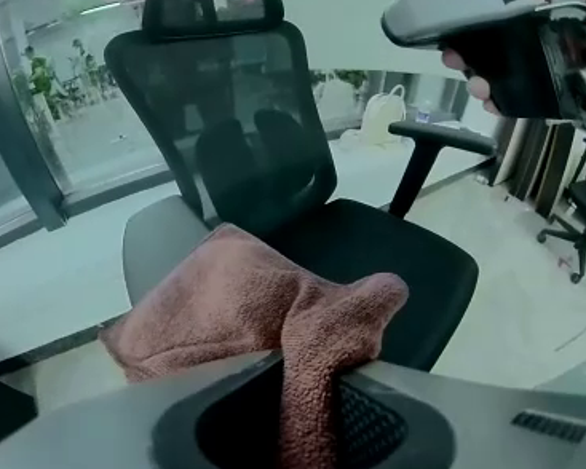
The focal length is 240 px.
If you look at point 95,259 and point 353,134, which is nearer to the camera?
point 95,259

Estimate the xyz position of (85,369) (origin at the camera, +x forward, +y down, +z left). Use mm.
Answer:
(708, 540, 825)

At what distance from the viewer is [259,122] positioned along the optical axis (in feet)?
1.906

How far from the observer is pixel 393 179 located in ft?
3.835

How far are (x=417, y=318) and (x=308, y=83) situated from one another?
674 millimetres

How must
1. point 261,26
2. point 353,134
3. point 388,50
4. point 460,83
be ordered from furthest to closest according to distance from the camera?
point 460,83 → point 353,134 → point 388,50 → point 261,26

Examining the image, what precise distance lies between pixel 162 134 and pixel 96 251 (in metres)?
0.466

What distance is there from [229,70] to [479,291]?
143.6 centimetres

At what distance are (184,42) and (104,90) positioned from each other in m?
0.443

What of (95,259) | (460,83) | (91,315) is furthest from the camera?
(460,83)

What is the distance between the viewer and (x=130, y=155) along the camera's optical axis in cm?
82.5

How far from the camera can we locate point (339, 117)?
1301 mm

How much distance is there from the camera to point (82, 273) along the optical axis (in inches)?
23.74

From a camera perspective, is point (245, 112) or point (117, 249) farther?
point (117, 249)

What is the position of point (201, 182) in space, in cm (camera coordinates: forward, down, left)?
(51.7, -11.7, 20.5)

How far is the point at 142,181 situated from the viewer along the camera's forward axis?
0.827 meters

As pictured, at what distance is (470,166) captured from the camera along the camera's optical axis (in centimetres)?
172.2

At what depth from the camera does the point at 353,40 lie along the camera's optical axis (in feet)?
2.571

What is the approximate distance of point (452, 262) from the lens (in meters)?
0.502

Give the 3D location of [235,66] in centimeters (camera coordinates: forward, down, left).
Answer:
(52.7, -42.5, 14.4)

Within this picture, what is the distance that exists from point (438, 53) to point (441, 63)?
70 millimetres

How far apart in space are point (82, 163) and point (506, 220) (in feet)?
8.124

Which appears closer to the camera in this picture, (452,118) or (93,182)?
(93,182)
